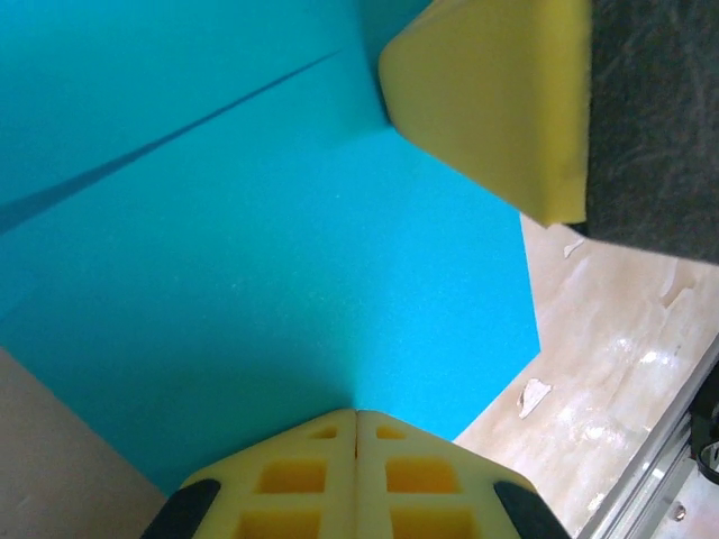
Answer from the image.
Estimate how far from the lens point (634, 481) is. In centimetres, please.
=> 21.5 centimetres
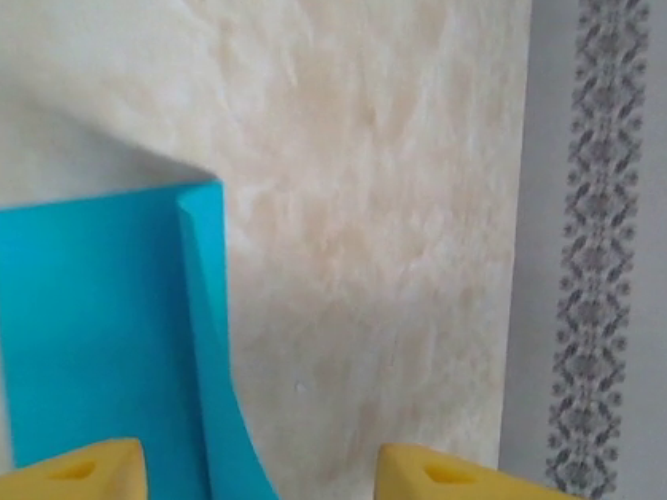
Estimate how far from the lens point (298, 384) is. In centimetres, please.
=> 30.2 centimetres
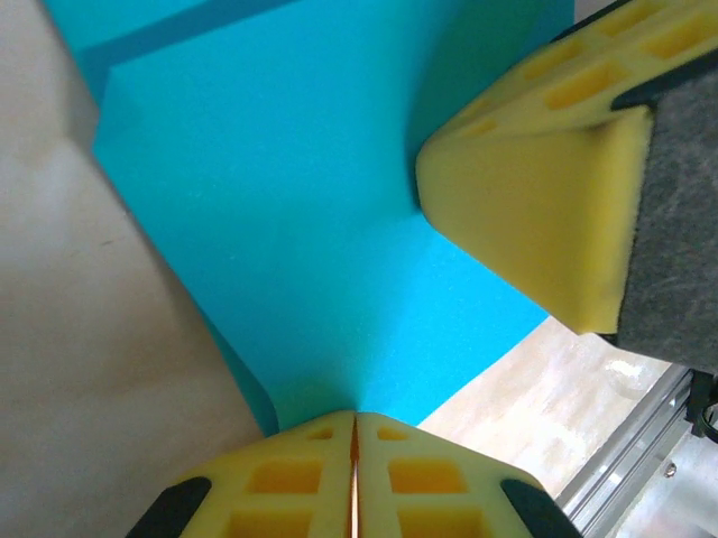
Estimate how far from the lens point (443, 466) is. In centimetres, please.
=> 7.1 centimetres
